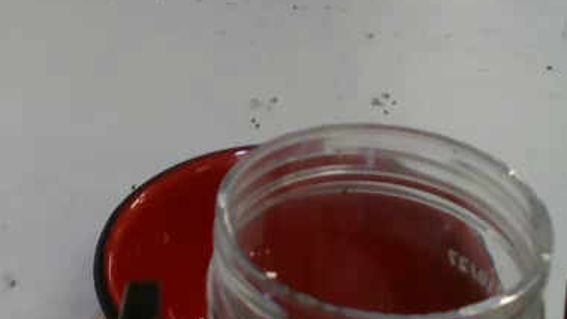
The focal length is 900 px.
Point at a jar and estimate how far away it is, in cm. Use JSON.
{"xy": [380, 259], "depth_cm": 21.5}
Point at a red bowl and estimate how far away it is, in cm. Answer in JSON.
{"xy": [157, 234], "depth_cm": 38.8}
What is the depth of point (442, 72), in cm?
59.1
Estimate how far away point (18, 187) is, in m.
0.493
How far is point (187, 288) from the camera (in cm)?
39.5
